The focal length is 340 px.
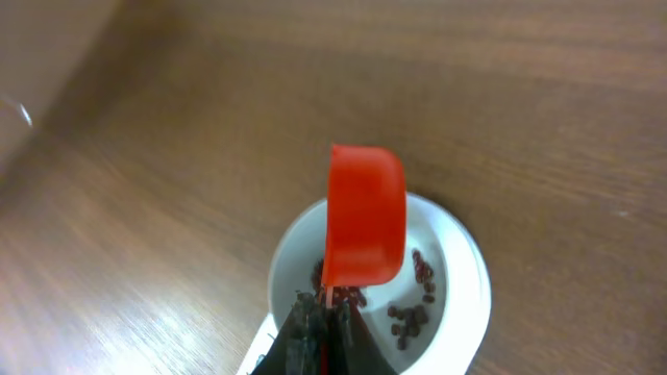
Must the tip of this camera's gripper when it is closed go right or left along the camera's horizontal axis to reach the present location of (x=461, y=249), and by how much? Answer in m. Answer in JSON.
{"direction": "right", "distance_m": 0.091}

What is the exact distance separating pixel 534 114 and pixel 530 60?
2.24 inches

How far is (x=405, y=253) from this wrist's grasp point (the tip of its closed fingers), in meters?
0.162

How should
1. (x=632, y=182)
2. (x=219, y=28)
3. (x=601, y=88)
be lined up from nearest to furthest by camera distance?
1. (x=632, y=182)
2. (x=601, y=88)
3. (x=219, y=28)

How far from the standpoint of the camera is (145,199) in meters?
0.466

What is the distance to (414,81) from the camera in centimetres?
35.2

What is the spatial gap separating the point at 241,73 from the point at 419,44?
9.86 inches

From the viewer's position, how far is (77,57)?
0.728 metres

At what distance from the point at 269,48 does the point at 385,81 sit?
19.7 cm

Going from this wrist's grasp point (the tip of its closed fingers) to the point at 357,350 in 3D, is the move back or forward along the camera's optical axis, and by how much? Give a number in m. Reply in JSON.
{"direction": "back", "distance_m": 0.033}

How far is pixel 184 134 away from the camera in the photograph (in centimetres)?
48.2

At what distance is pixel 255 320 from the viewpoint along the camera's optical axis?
327mm

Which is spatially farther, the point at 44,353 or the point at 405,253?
the point at 44,353

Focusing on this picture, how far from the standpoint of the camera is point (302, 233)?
0.819ft

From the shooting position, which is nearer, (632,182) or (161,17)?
(632,182)

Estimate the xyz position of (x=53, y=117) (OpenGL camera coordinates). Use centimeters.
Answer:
(-57.3, 14.4, -69.2)

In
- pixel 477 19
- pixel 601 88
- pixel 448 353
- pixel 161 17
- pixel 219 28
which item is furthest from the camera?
pixel 161 17

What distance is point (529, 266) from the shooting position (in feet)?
0.817

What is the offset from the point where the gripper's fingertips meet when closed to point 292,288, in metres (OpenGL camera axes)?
(-0.028, -0.039, -0.152)

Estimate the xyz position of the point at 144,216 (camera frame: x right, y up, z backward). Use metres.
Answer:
(-0.251, -0.040, -0.454)

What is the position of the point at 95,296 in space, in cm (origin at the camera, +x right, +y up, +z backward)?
(-30.8, -14.3, -43.8)

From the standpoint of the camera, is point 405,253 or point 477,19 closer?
point 405,253

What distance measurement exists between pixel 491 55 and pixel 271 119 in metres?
0.251

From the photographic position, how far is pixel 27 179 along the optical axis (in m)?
0.638

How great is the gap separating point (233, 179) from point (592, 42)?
1.251ft

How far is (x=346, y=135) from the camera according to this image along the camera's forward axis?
0.362m

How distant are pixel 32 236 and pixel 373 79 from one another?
60.7cm
